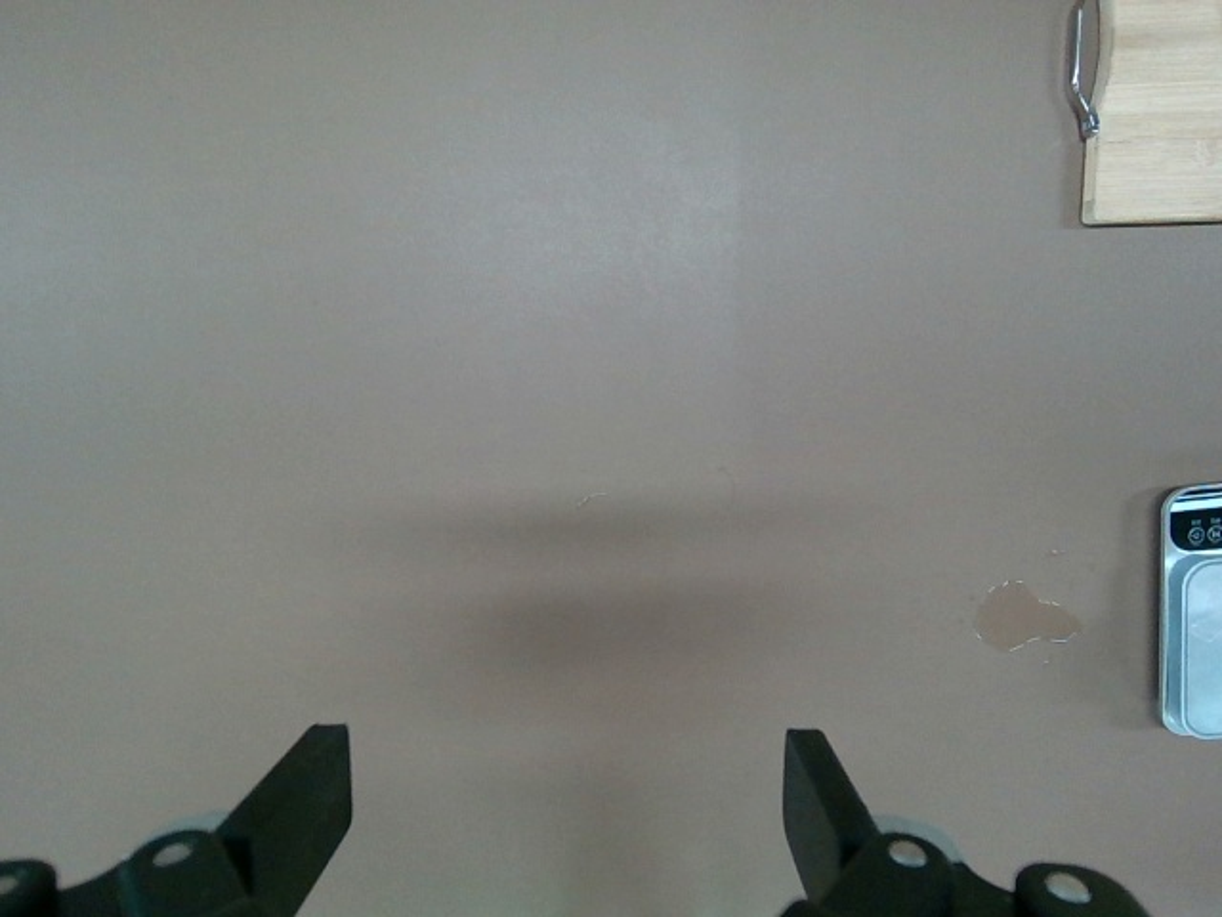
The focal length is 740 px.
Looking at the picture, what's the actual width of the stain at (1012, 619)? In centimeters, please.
4.6 cm
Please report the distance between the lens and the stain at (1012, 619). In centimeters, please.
59.4 cm
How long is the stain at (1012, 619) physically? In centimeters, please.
6.8 cm
